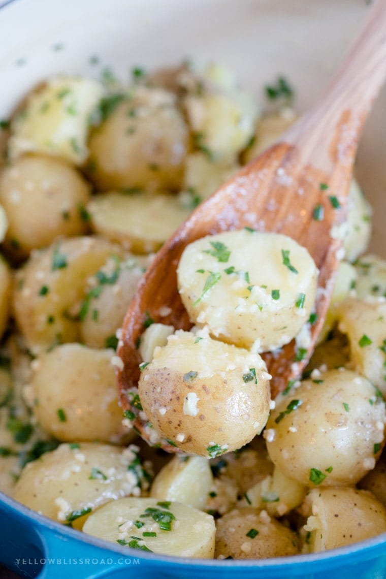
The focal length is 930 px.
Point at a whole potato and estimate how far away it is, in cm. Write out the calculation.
Position in the image: (79, 479)
Endpoints: (13, 493), (141, 467)
Apparent size = sqrt((141 - 13)^2 + (493 - 467)^2) = 131 px
Actual size ≈ 3.7 cm
Depth = focal length * actual size / apparent size = 930 * 3.7 / 131 = 26.3 cm
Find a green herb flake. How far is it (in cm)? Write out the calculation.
Position in the image: (208, 285)
Endpoints: (194, 306), (218, 271)
Apparent size = sqrt((218 - 194)^2 + (306 - 271)^2) = 42 px
Actual size ≈ 1.1 cm
Depth = focal length * actual size / apparent size = 930 * 1.1 / 42 = 24.4 cm
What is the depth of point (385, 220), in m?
0.336
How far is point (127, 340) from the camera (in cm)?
27.5
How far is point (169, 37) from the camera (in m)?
0.346
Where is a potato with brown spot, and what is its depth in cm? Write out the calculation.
Position in the image: (205, 393)
Endpoints: (143, 368), (265, 419)
Apparent size = sqrt((265 - 143)^2 + (419 - 368)^2) = 132 px
Actual size ≈ 3.4 cm
Depth = focal length * actual size / apparent size = 930 * 3.4 / 132 = 24.0 cm
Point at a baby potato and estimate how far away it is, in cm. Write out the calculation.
Position in the image: (248, 287)
Endpoints: (177, 271), (314, 302)
Apparent size = sqrt((314 - 177)^2 + (302 - 271)^2) = 140 px
Actual size ≈ 3.9 cm
Depth = focal length * actual size / apparent size = 930 * 3.9 / 140 = 25.9 cm
